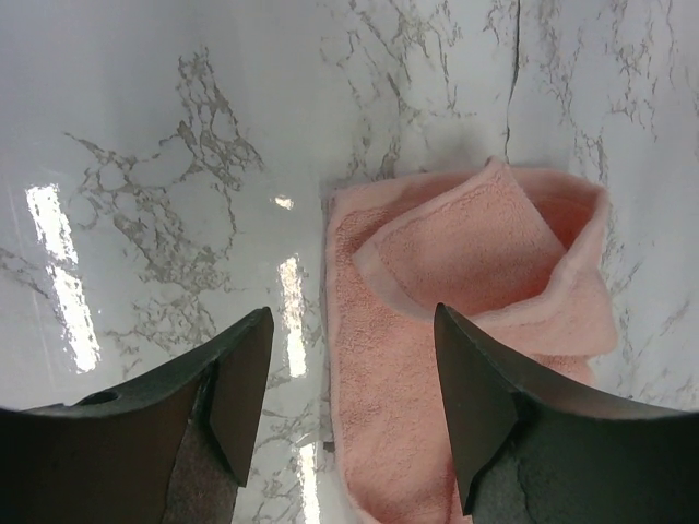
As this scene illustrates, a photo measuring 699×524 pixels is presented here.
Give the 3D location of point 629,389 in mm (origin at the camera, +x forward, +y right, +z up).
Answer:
(356, 230, -105)

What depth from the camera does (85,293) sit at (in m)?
0.16

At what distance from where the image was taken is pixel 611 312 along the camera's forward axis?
22.8 cm

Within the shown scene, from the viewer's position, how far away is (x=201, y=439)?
0.269 ft

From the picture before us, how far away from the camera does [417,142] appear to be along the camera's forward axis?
20.4 cm

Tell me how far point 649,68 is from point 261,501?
33.6 cm

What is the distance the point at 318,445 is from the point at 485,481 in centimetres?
15.7

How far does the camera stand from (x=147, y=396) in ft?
0.24

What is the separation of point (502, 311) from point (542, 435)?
12.9 cm

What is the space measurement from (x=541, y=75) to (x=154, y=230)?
20.4 cm

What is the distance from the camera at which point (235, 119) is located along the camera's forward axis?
0.547 ft

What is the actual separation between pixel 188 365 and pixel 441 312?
78 mm

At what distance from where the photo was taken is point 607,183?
0.887 feet

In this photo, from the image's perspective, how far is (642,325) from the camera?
33.6 centimetres

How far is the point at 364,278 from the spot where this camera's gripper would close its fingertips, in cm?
5.1

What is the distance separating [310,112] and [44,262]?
0.379ft

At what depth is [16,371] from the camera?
0.16 meters

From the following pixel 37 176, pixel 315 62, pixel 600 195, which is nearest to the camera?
pixel 37 176

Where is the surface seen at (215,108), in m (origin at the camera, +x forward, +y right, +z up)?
(0.163, -0.054, 0.059)

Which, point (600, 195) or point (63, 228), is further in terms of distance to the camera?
point (600, 195)

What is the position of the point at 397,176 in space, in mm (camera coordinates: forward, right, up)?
(205, 20, 42)

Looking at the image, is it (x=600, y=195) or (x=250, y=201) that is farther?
(x=600, y=195)

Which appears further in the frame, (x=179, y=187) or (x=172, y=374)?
(x=179, y=187)

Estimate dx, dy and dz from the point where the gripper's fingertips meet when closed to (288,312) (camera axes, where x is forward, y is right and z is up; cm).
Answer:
(5.2, -3.0, -0.4)

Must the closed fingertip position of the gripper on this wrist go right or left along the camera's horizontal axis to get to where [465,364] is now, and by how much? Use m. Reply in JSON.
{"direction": "right", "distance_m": 0.029}

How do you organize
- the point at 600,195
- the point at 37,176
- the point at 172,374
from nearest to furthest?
the point at 172,374 → the point at 37,176 → the point at 600,195

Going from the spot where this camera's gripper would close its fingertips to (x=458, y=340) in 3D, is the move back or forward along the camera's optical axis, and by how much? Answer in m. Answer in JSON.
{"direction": "back", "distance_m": 0.035}
